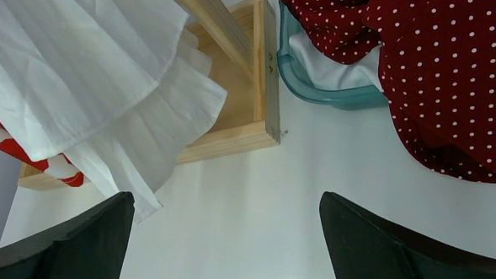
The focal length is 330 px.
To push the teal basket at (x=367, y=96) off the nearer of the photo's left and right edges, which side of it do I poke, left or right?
Left
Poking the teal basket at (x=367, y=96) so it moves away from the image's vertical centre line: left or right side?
Left
